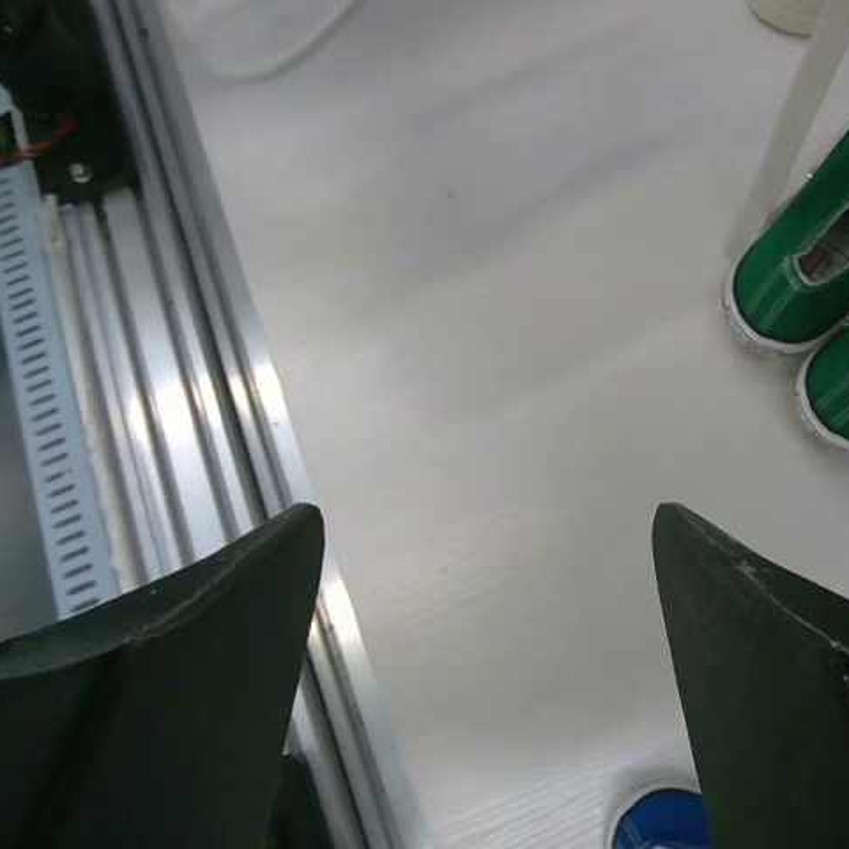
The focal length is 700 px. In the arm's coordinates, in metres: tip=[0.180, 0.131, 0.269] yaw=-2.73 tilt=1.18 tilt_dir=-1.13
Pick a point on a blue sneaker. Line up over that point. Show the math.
Blue sneaker: at (664, 814)
Where the gripper would land: (520, 601)
Error right in the picture ≈ 0.070 m
Error up in the picture ≈ -0.102 m
Picture right, in the arm's axes = (cos(yaw), sin(yaw)) = (cos(-2.73), sin(-2.73)) = (-0.916, -0.400)
Picture up, in the arm's axes = (-sin(yaw), cos(yaw)) = (0.400, -0.916)
Move = error right * picture right + error up * picture up = 0.070 * (-0.916, -0.400) + (-0.102) * (0.400, -0.916) = (-0.105, 0.065) m
Goal = tip + move = (0.180, 0.131) + (-0.105, 0.065) = (0.075, 0.196) m
Length of the move = sqrt((-0.105)^2 + 0.065^2) = 0.123 m
Lined up already (within 0.02 m)? 0.123 >= 0.02, so no
